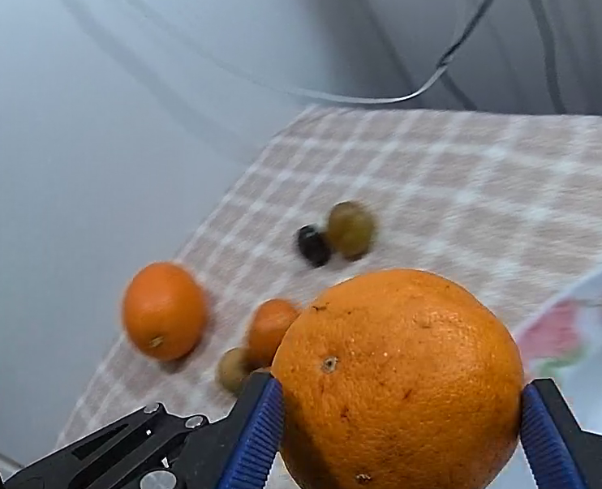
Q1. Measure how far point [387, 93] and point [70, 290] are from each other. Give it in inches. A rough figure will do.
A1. 17 in

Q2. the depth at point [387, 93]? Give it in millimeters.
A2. 609 mm

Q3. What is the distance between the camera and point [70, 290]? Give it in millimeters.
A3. 426 mm

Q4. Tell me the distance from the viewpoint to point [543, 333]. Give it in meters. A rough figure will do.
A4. 0.17 m

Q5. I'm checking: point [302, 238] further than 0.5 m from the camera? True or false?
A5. False

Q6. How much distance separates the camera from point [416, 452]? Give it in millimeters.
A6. 102 mm

